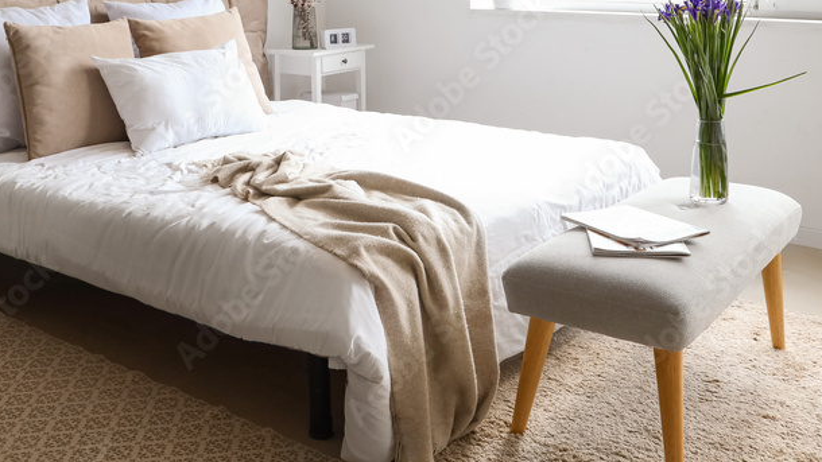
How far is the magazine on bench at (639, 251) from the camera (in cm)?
208.6
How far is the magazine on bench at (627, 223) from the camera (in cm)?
222.1
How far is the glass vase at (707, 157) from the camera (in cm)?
245.5
